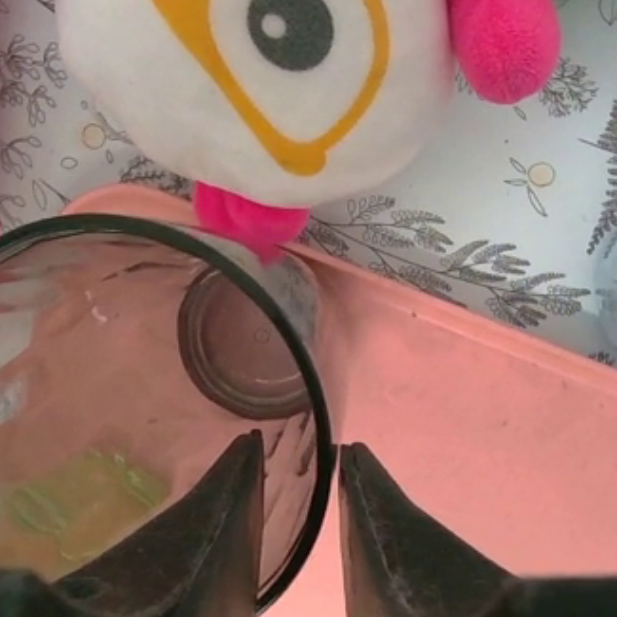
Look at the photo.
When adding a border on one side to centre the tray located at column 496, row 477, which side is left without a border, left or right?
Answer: left
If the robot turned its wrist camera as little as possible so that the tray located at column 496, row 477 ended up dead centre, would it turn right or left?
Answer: right
